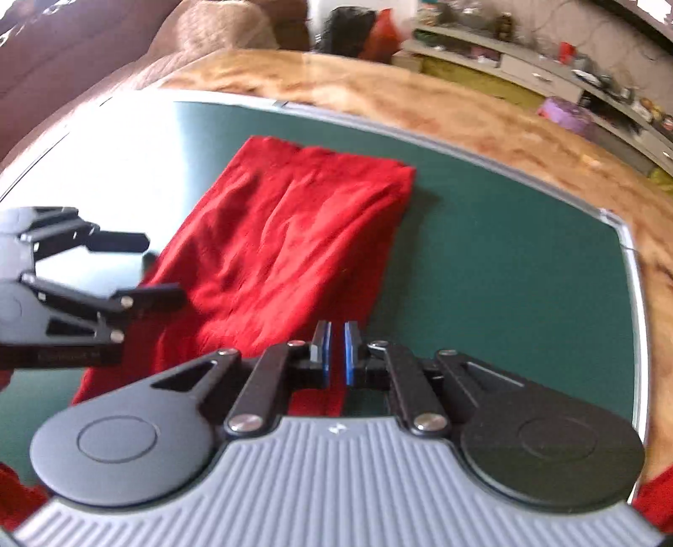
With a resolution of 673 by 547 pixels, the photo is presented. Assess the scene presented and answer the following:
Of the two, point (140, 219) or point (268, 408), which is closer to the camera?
point (268, 408)

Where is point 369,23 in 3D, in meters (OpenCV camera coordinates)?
(0.166, -1.385, 1.466)

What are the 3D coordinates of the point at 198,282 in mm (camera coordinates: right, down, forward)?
(-93, 15, 191)

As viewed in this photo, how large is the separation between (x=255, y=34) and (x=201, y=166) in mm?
1042

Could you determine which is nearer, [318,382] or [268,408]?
[268,408]

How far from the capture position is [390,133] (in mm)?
315

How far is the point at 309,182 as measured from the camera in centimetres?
24.6

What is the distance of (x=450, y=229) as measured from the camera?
23.3 cm

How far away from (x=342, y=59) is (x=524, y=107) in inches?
51.98

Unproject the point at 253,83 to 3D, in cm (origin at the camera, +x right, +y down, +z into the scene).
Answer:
(-13.7, -27.6, 42.7)

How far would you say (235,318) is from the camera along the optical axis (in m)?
0.176

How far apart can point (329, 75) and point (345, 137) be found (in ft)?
0.721

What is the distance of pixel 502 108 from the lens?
0.415 m

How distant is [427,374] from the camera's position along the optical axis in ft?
0.257

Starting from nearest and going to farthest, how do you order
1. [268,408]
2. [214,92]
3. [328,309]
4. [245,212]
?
[268,408], [328,309], [245,212], [214,92]

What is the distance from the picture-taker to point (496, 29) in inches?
47.42

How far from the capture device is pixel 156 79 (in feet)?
2.470

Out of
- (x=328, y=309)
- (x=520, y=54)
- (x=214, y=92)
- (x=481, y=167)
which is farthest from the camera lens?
(x=520, y=54)

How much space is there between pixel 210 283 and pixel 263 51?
1.967 feet

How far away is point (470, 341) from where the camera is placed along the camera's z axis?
17.9cm

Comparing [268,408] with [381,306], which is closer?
[268,408]

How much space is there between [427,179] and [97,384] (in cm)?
29.3

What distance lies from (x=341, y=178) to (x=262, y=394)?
216 mm
